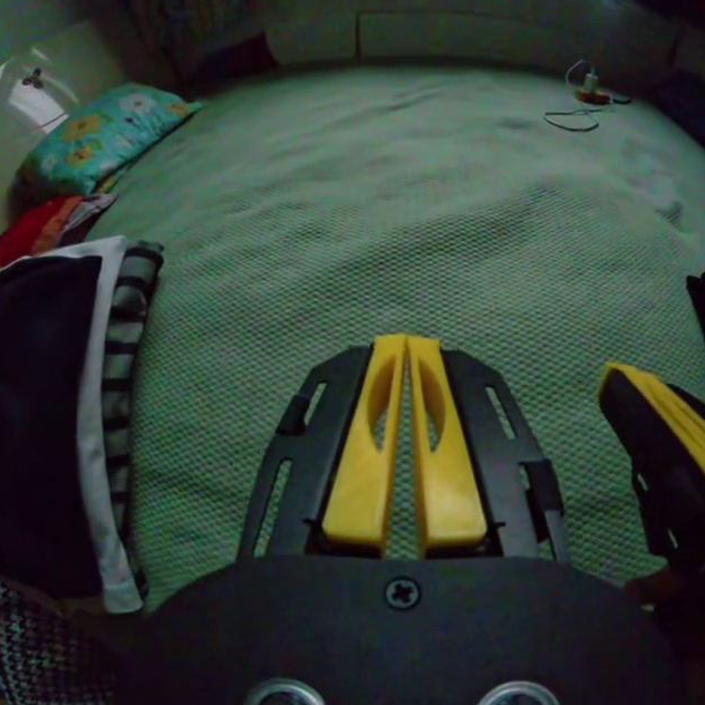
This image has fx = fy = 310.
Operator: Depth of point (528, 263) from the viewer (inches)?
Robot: Its depth is about 13.0 inches.
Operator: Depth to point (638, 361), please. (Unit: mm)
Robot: 241 millimeters.
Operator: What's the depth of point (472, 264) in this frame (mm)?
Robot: Depth: 342 millimeters.
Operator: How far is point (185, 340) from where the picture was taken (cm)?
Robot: I'd say 36.1 centimeters.
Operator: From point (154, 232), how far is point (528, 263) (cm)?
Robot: Roughly 62.2 centimeters in a straight line.
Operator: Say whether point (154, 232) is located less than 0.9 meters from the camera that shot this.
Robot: yes
